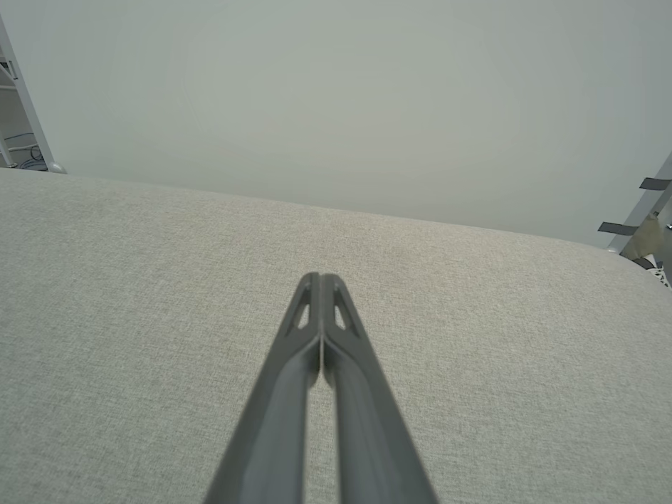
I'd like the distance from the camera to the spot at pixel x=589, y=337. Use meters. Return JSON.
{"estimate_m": 0.316}
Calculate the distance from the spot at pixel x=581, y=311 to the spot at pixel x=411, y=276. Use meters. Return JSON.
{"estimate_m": 0.162}
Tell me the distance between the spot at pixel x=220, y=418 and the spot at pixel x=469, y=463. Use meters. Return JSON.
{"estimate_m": 0.156}
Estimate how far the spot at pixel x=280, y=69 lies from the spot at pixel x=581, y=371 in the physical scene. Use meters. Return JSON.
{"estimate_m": 0.561}
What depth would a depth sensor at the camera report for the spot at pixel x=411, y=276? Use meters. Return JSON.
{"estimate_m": 0.349}
